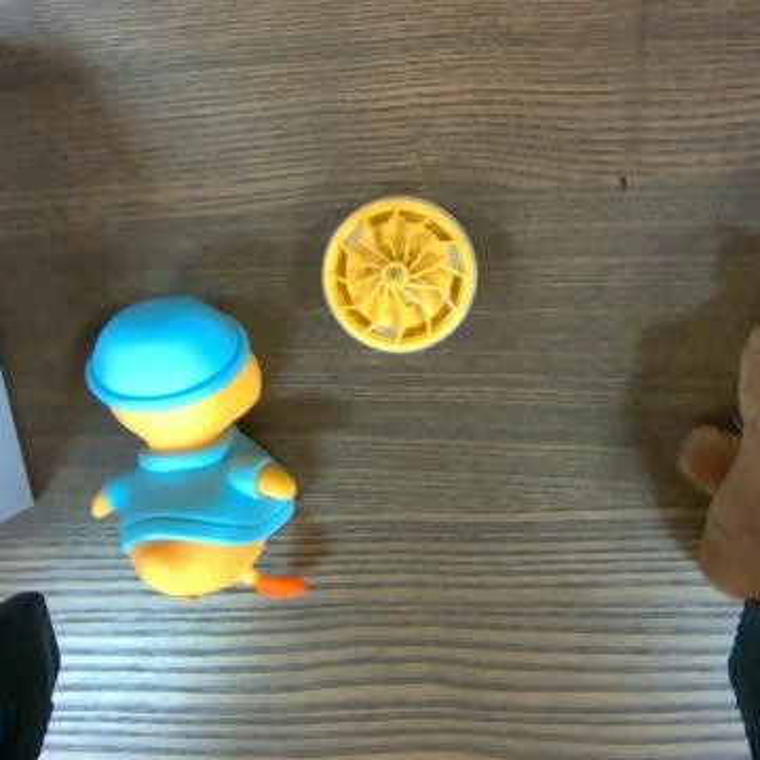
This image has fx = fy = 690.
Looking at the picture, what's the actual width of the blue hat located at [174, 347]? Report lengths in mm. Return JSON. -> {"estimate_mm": 50}
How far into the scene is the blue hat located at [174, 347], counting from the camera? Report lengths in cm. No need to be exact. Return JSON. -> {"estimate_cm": 22}
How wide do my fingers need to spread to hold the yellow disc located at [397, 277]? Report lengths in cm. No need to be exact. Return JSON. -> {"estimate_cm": 5}
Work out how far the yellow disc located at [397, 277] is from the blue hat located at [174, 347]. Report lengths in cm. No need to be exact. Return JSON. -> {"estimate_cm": 8}
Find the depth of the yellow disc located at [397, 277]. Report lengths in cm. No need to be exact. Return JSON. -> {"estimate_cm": 23}
